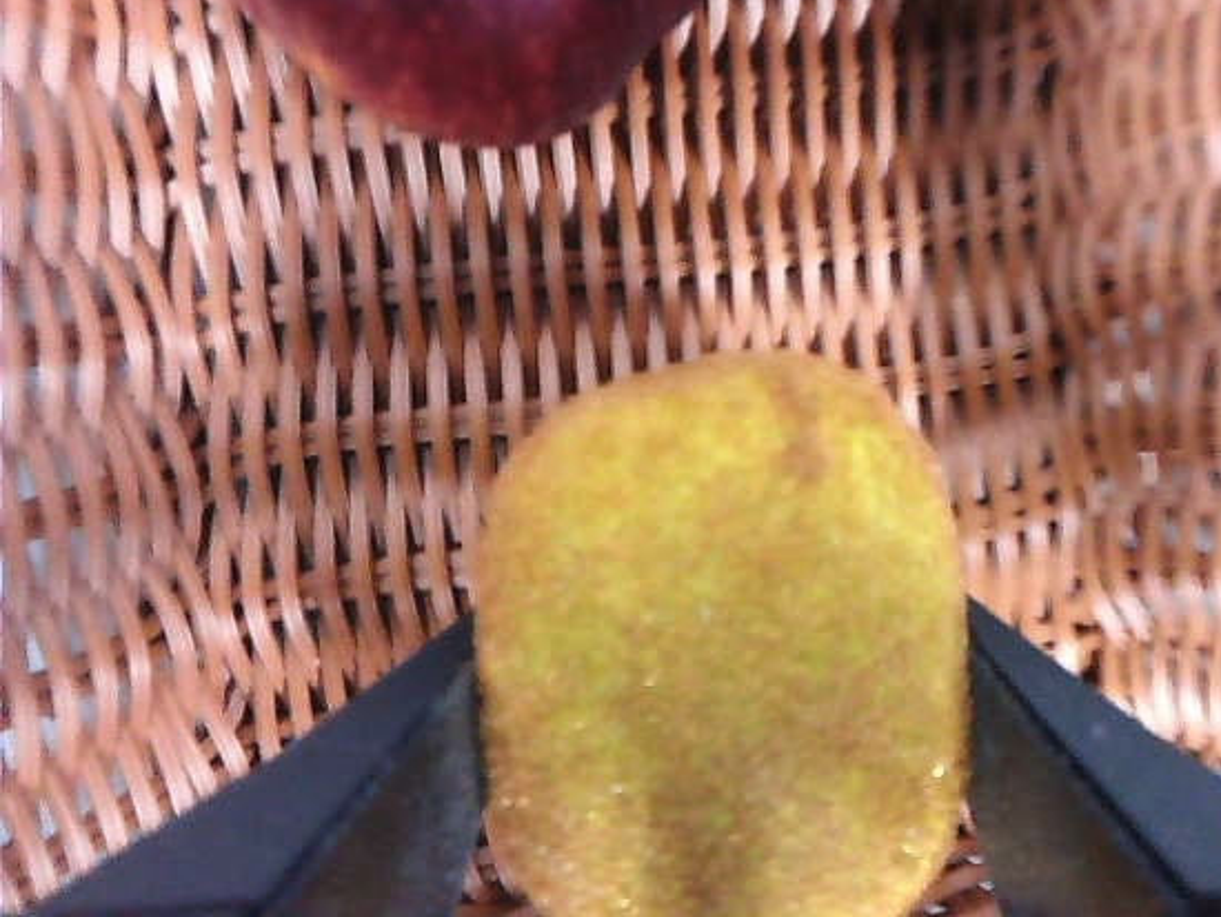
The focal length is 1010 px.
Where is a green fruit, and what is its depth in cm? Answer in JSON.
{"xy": [718, 578], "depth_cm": 8.8}
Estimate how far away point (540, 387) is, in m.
0.15
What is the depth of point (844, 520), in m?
0.09
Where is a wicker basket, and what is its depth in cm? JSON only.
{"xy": [1093, 196], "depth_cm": 14.6}
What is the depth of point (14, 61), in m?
0.13
